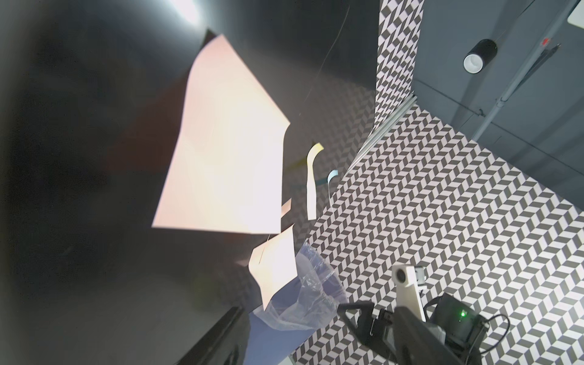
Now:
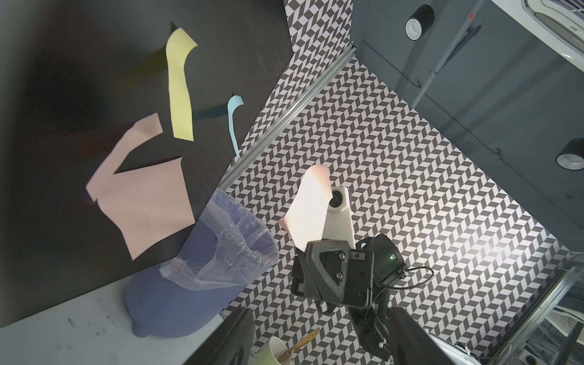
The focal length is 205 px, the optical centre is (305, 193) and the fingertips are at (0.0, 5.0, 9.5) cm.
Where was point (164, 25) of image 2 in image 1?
[306, 142]
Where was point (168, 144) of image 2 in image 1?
[288, 216]
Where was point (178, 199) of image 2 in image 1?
[290, 258]
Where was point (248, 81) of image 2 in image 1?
[342, 156]
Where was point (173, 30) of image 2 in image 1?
[313, 145]
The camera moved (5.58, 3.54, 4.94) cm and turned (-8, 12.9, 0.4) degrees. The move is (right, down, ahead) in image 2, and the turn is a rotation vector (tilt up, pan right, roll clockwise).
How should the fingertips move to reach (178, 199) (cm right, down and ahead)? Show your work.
Same point in image 1: (290, 258)
Lens distortion: small
With the camera's turn undone = (290, 258) rotated by (8, -12.9, -0.4) degrees = (244, 230)
Shift in x = 244 - 178 = 66 px
Pixels from centre = 244 - 305 = -61 px
Depth = (focal length * move right - pixels from centre * move ahead) / shift = (205 * 5.58 - (-61) * 4.94) / 66 = (1143.9 - (-301.34)) / 66 = 1445.24 / 66 = 21.9 cm
Right of the camera = (x - centre x) * depth / focal length = (178 - 305) * 21.9 / 205 = -13.6 cm
Down from the camera = (y - centre y) * depth / focal length = (199 - 193) * 21.9 / 205 = 0.6 cm
From the fingertips = (right, down, depth) - fingertips = (-13.6, 0.6, 21.9) - (0.0, 5.0, 9.5) = (-13.6, -4.4, 12.4) cm
Would the fingertips close on that exact spot? no
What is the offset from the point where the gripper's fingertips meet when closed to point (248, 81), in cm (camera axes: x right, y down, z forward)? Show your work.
Same point in image 1: (342, 156)
Lens distortion: small
With the camera's turn undone = (342, 156) rotated by (8, -12.9, -0.4) degrees = (295, 126)
Shift in x = 295 - 248 = 47 px
Pixels from centre = 295 - 305 = -10 px
Depth = (focal length * move right - pixels from centre * move ahead) / shift = (205 * 5.58 - (-10) * 4.94) / 47 = (1143.9 - (-49.4)) / 47 = 1193.3 / 47 = 25.4 cm
Right of the camera ~ -7.2 cm
Down from the camera ~ -13.2 cm
From the fingertips = (right, down, depth) - fingertips = (-7.2, -13.2, 25.4) - (0.0, 5.0, 9.5) = (-7.2, -18.2, 15.9) cm
Would the fingertips close on that exact spot? no
